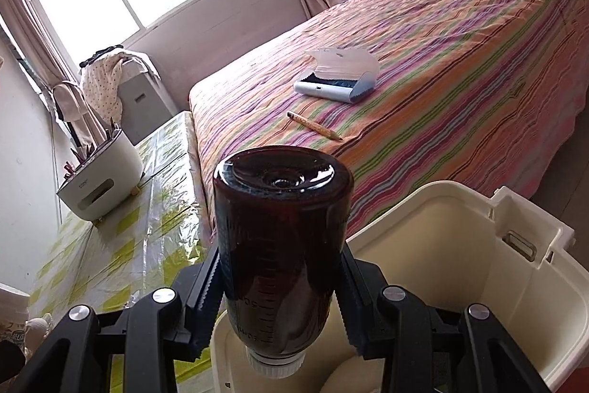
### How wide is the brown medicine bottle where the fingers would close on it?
3.9 centimetres

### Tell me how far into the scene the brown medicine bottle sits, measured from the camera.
7.8 centimetres

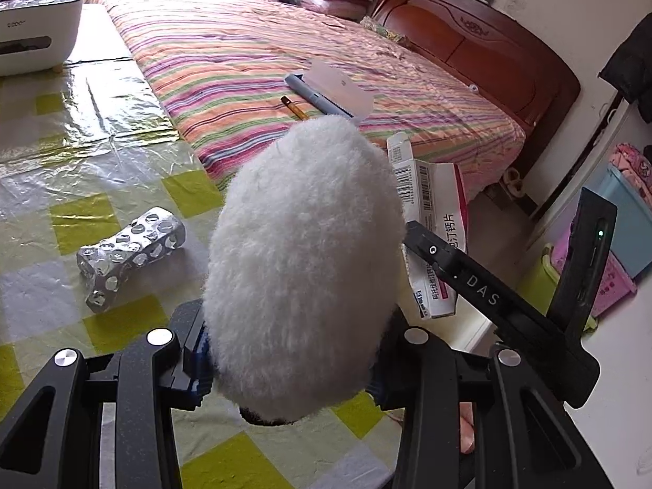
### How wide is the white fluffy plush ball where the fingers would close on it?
5.4 centimetres

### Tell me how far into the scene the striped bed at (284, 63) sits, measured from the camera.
65.2 centimetres

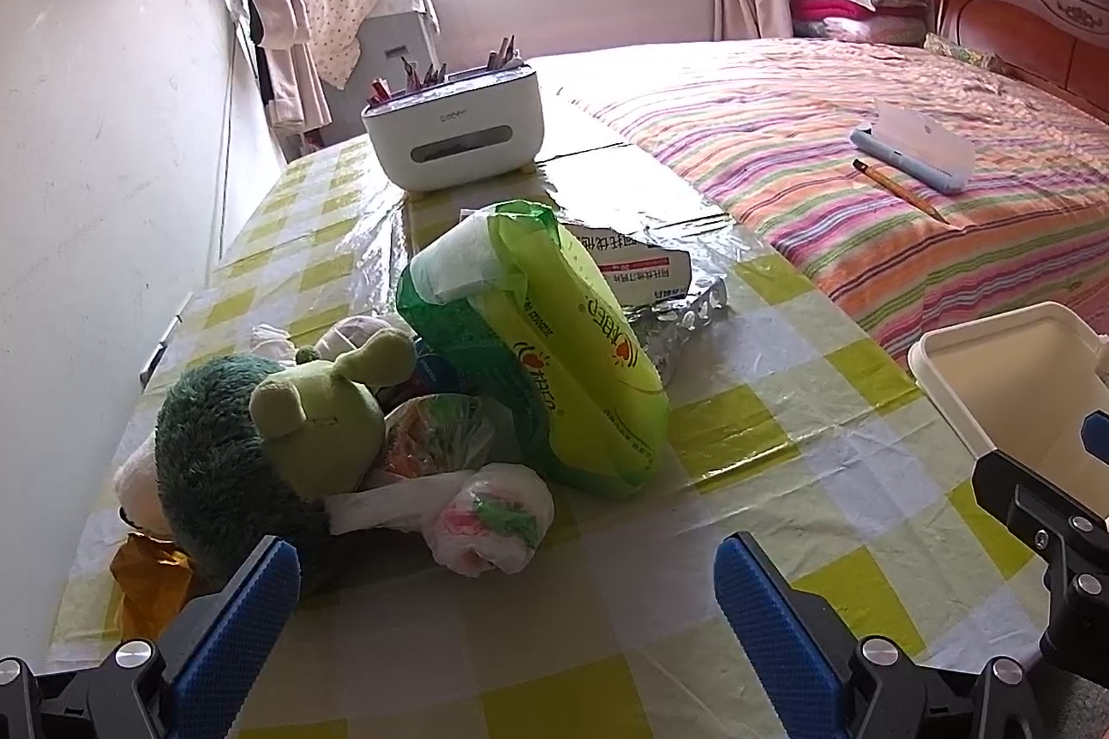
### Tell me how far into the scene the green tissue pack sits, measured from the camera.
20.0 centimetres

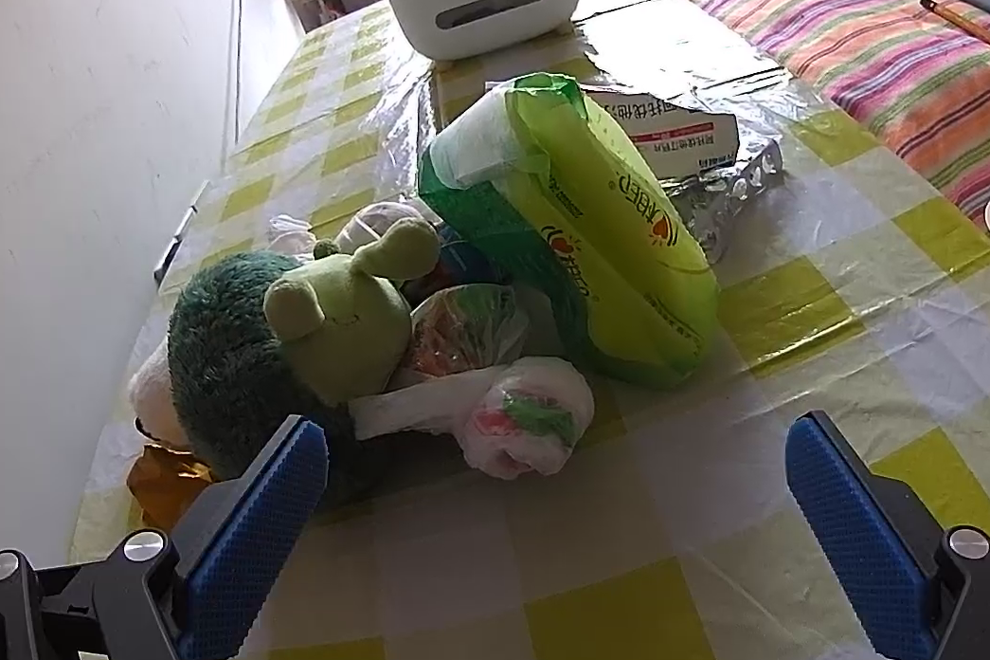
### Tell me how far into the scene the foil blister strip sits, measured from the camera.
29.5 centimetres

